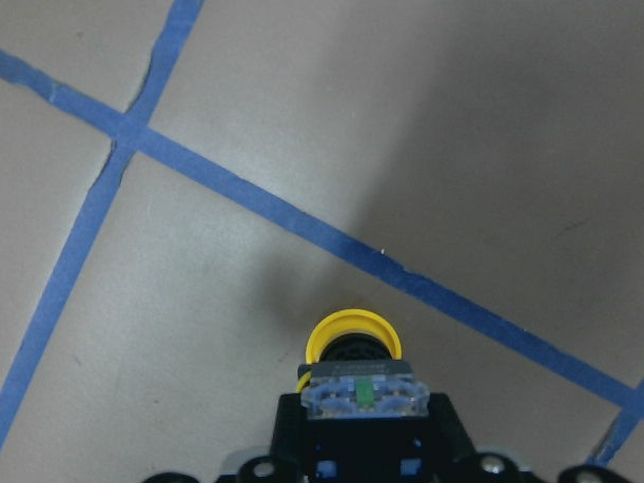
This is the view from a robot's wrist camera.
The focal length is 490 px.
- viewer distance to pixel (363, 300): 20 cm
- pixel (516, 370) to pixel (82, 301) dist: 19 cm
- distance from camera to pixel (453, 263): 20 cm
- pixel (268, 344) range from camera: 21 cm
